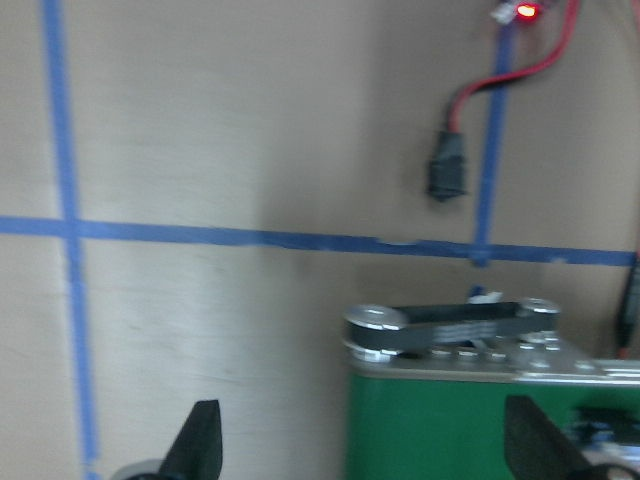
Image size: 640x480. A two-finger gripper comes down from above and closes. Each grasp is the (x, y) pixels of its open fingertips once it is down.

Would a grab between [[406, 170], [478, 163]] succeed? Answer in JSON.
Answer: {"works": true}

